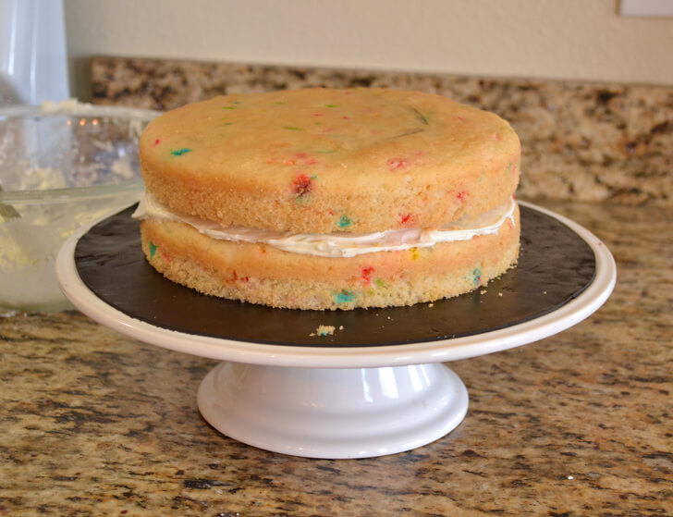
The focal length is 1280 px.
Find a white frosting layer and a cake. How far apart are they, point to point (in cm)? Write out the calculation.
White frosting layer: pixel (338, 239), depth ≈ 67.1 cm
Cake: pixel (329, 196), depth ≈ 65.7 cm
Offset in the image plane ≈ 2.2 cm
Depth offset = 67.1 - 65.7 = 1.4 cm
Distance = sqrt(offset in the image plane^2 + depth offset^2) = sqrt(2.2^2 + 1.4^2) = 2.6 cm
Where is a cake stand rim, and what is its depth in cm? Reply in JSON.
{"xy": [347, 353], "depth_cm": 62.0}
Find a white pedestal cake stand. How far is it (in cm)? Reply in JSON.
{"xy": [338, 375], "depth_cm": 71.7}
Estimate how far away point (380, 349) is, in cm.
62.5
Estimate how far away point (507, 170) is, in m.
0.713
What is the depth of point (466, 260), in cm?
70.0
